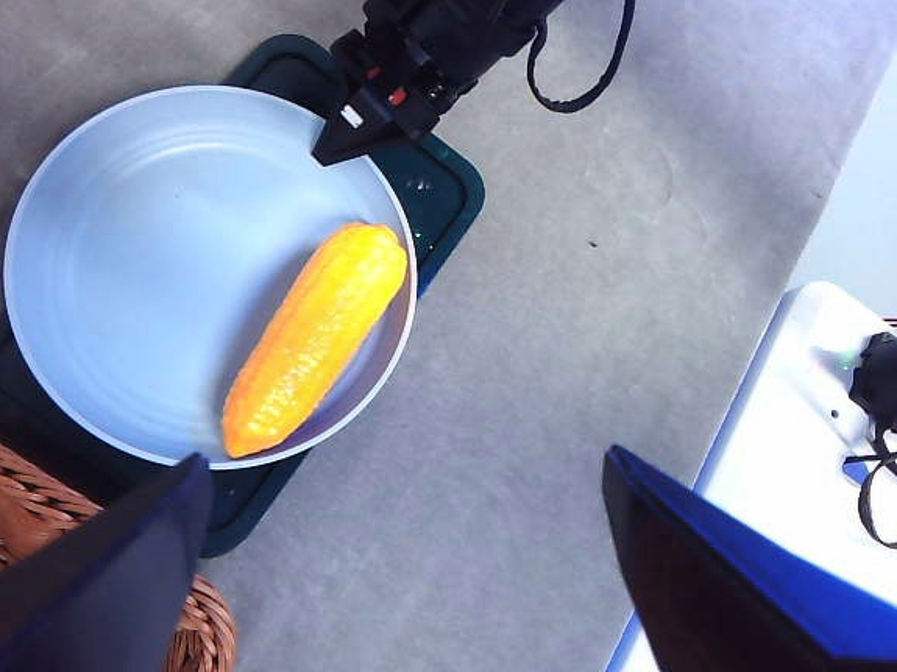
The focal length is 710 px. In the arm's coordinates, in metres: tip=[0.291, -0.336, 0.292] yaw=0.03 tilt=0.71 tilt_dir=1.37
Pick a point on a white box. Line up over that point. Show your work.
White box: pixel (819, 440)
Where the gripper would land: (315, 517)
Offset right in the picture ≈ 0.318 m
Offset up in the picture ≈ 0.046 m
Picture right, in the arm's axes = (cos(yaw), sin(yaw)) = (cos(0.03), sin(0.03)) = (1.000, 0.030)
Picture up, in the arm's axes = (-sin(yaw), cos(yaw)) = (-0.030, 1.000)
Move = offset right * picture right + offset up * picture up = 0.318 * (1.000, 0.030) + 0.046 * (-0.030, 1.000) = (0.317, 0.056) m
Target = tip + move = (0.291, -0.336) + (0.317, 0.056) = (0.608, -0.280) m
Length of the move = sqrt(0.317^2 + 0.056^2) = 0.322 m
Lined up before moving (within 0.02 m)? 0.322 >= 0.02, so no
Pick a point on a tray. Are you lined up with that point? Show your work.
Tray: pixel (437, 190)
Where the gripper would land: (315, 517)
Offset right in the picture ≈ 0.067 m
Offset up in the picture ≈ 0.190 m
Picture right, in the arm's axes = (cos(yaw), sin(yaw)) = (cos(0.03), sin(0.03)) = (1.000, 0.030)
Picture up, in the arm's axes = (-sin(yaw), cos(yaw)) = (-0.030, 1.000)
Move = offset right * picture right + offset up * picture up = 0.067 * (1.000, 0.030) + 0.190 * (-0.030, 1.000) = (0.061, 0.192) m
Target = tip + move = (0.291, -0.336) + (0.061, 0.192) = (0.352, -0.144) m
Length of the move = sqrt(0.061^2 + 0.192^2) = 0.201 m
Lined up (within 0.02 m)? 0.201 >= 0.02, so no
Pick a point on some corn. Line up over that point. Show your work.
Corn: pixel (317, 339)
Where the gripper would land: (315, 517)
Offset right in the picture ≈ -0.006 m
Offset up in the picture ≈ 0.082 m
Picture right, in the arm's axes = (cos(yaw), sin(yaw)) = (cos(0.03), sin(0.03)) = (1.000, 0.030)
Picture up, in the arm's axes = (-sin(yaw), cos(yaw)) = (-0.030, 1.000)
Move = offset right * picture right + offset up * picture up = -0.006 * (1.000, 0.030) + 0.082 * (-0.030, 1.000) = (-0.008, 0.082) m
Target = tip + move = (0.291, -0.336) + (-0.008, 0.082) = (0.283, -0.254) m
Length of the move = sqrt((-0.008)^2 + 0.082^2) = 0.082 m
Lined up before moving (within 0.02 m)? 0.082 >= 0.02, so no
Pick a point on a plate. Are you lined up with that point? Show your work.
Plate: pixel (150, 265)
Where the gripper would land: (315, 517)
Offset right in the picture ≈ -0.093 m
Offset up in the picture ≈ 0.129 m
Picture right, in the arm's axes = (cos(yaw), sin(yaw)) = (cos(0.03), sin(0.03)) = (1.000, 0.030)
Picture up, in the arm's axes = (-sin(yaw), cos(yaw)) = (-0.030, 1.000)
Move = offset right * picture right + offset up * picture up = -0.093 * (1.000, 0.030) + 0.129 * (-0.030, 1.000) = (-0.097, 0.126) m
Target = tip + move = (0.291, -0.336) + (-0.097, 0.126) = (0.194, -0.210) m
Length of the move = sqrt((-0.097)^2 + 0.126^2) = 0.159 m
Lined up (within 0.02 m)? 0.159 >= 0.02, so no
